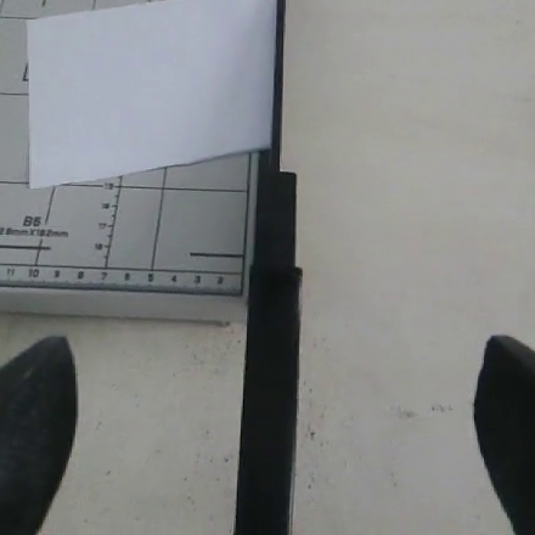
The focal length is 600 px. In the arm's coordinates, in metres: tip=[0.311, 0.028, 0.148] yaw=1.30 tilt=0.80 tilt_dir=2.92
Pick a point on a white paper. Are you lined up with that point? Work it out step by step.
White paper: at (159, 84)
Spot straight below the gripper: (285, 426)
Error right in the image: about -0.065 m
Error up in the image: about 0.168 m
Image right, in the arm's axes = (cos(yaw), sin(yaw)) = (cos(1.30), sin(1.30)) = (0.267, 0.964)
Image up, in the arm's axes = (-sin(yaw), cos(yaw)) = (-0.964, 0.267)
Move = error right * image right + error up * image up = -0.065 * (0.267, 0.964) + 0.168 * (-0.964, 0.267) = (-0.179, -0.018) m
Goal = tip + move = (0.311, 0.028) + (-0.179, -0.018) = (0.132, 0.010) m
Length of the move = sqrt((-0.179)^2 + (-0.018)^2) = 0.180 m
Lined up (within 0.02 m)? 0.180 >= 0.02, so no
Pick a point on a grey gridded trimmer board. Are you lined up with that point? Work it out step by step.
Grey gridded trimmer board: at (152, 243)
Spot straight below the gripper: (285, 426)
Error right in the image: about -0.060 m
Error up in the image: about 0.080 m
Image right, in the arm's axes = (cos(yaw), sin(yaw)) = (cos(1.30), sin(1.30)) = (0.267, 0.964)
Image up, in the arm's axes = (-sin(yaw), cos(yaw)) = (-0.964, 0.267)
Move = error right * image right + error up * image up = -0.060 * (0.267, 0.964) + 0.080 * (-0.964, 0.267) = (-0.093, -0.036) m
Goal = tip + move = (0.311, 0.028) + (-0.093, -0.036) = (0.218, -0.008) m
Length of the move = sqrt((-0.093)^2 + (-0.036)^2) = 0.100 m
Lined up (within 0.02 m)? 0.100 >= 0.02, so no
